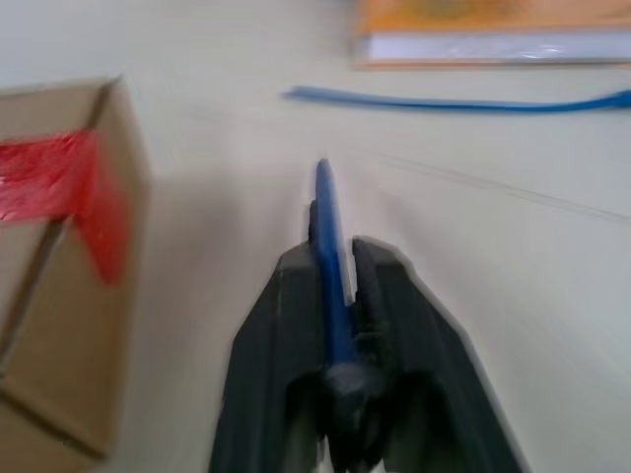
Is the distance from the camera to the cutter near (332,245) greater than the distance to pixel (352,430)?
Yes
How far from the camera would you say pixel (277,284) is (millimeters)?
About 70 mm
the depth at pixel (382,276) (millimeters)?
About 72 mm
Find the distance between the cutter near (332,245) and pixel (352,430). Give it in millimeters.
About 38 mm
